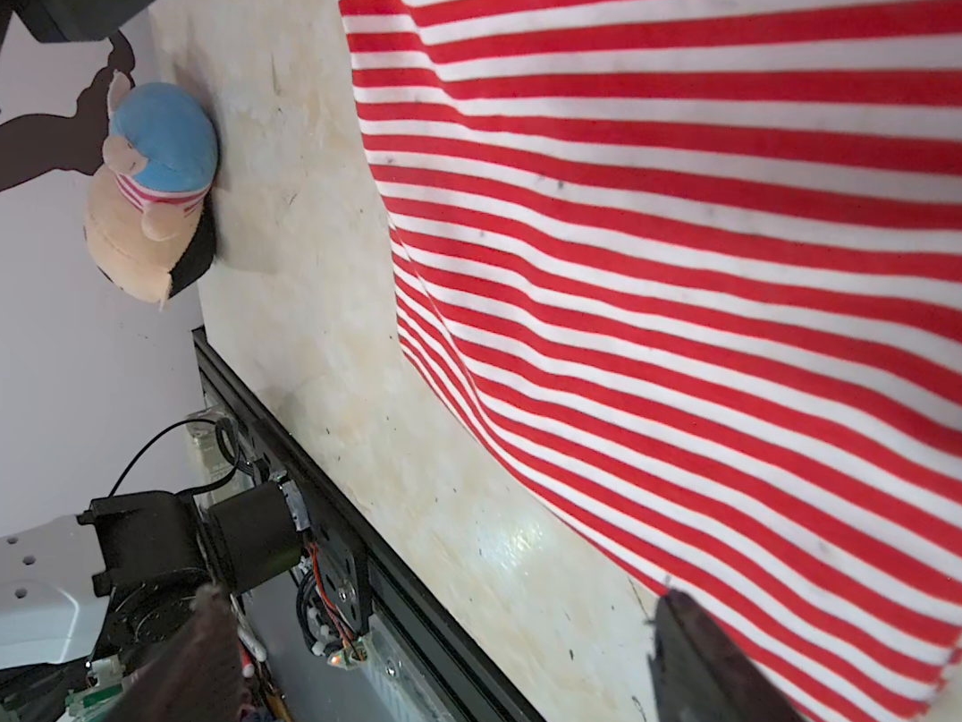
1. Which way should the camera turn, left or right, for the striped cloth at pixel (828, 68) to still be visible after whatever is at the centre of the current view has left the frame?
right
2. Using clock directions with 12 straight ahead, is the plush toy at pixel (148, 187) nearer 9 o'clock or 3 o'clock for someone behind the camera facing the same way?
9 o'clock
